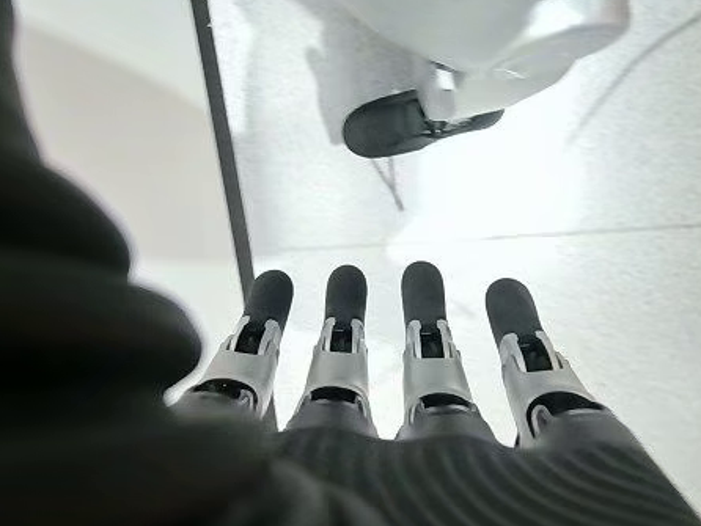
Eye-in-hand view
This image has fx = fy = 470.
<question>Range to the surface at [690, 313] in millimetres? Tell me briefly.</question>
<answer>About 547 mm.</answer>
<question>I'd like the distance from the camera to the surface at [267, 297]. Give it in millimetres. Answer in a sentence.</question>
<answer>It's 133 mm away.</answer>
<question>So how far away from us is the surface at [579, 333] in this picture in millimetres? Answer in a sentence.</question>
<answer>I'd say 562 mm.</answer>
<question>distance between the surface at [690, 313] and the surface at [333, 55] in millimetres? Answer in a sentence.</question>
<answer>The distance is about 504 mm.</answer>
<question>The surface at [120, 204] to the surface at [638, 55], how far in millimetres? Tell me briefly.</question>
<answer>roughly 532 mm</answer>
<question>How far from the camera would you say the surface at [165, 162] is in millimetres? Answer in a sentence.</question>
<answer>It's about 408 mm away.</answer>
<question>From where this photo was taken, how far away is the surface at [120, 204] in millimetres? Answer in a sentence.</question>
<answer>I'd say 347 mm.</answer>
